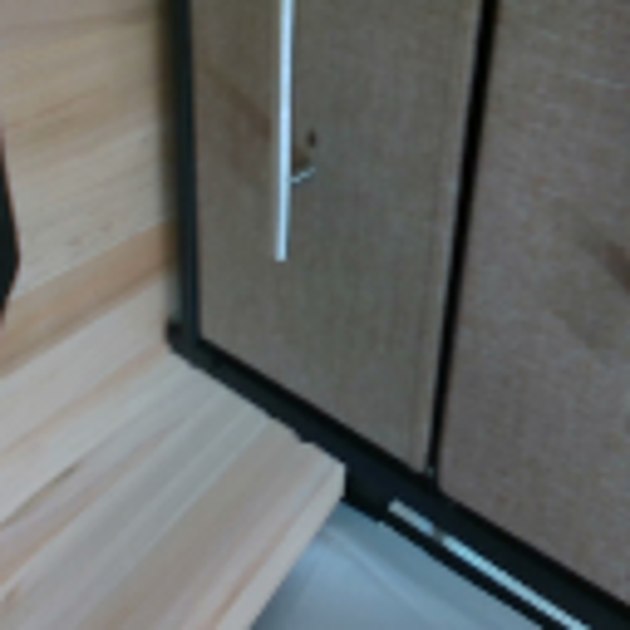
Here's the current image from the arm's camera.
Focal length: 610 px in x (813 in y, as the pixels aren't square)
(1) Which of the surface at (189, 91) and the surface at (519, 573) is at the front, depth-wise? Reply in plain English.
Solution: The closer one is the surface at (519, 573).
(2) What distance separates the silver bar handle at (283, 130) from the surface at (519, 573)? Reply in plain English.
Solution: ~10.0 in
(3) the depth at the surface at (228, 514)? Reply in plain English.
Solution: The camera is 25.2 in from the surface at (228, 514).
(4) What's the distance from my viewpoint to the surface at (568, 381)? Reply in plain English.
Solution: The surface at (568, 381) sits about 12.9 in away.
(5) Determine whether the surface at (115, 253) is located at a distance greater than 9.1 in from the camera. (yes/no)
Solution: Yes
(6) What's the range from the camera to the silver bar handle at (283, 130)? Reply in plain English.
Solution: The silver bar handle at (283, 130) sits about 15.3 in away.
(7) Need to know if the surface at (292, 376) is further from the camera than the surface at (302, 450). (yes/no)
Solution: No
